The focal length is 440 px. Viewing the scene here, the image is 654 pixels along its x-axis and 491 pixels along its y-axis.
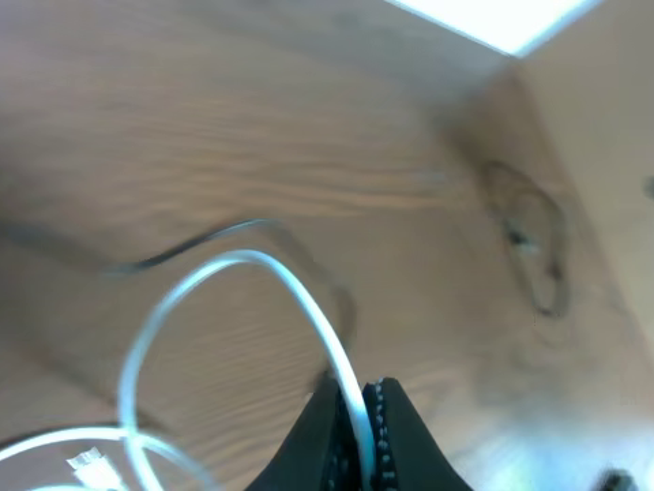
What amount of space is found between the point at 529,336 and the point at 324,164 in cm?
34.8

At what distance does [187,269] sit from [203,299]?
23mm

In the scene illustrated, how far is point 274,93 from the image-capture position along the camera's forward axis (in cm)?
43.1

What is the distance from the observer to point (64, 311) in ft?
0.84

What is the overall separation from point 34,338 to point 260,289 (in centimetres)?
14.2

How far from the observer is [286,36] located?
0.48 m

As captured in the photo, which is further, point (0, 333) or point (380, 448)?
point (0, 333)

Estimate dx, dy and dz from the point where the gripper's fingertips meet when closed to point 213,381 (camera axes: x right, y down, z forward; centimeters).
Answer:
(-7.9, 5.3, 19.6)

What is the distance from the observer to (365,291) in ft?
1.33

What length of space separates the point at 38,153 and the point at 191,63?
6.04 inches

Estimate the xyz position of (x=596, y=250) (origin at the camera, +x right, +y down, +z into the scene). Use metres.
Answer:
(0.526, 0.009, 0.825)

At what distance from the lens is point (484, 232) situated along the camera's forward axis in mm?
580

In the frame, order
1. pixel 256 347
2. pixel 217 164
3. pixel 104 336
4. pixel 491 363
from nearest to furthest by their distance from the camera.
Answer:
pixel 104 336 < pixel 256 347 < pixel 217 164 < pixel 491 363

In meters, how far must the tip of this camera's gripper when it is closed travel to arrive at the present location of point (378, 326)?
0.31

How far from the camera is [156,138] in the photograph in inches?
13.15

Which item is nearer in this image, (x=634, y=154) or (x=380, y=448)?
(x=380, y=448)

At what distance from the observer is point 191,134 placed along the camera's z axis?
1.162 ft

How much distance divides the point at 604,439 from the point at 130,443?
0.60 m

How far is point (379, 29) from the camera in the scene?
615 mm

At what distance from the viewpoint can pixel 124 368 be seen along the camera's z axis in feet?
0.86

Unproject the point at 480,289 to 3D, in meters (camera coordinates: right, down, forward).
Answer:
(0.184, 0.053, 0.521)

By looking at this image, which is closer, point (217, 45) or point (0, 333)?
point (0, 333)

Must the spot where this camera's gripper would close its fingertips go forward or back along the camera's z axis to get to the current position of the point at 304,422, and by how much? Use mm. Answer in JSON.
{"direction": "back", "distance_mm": 23}

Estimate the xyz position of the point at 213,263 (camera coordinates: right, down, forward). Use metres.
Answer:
(-0.080, 0.013, 0.320)

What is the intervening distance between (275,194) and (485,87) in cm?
57.4

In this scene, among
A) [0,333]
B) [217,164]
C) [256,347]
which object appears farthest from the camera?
[217,164]

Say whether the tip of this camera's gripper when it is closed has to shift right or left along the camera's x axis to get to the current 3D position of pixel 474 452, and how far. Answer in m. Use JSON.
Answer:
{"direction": "right", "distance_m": 0.135}
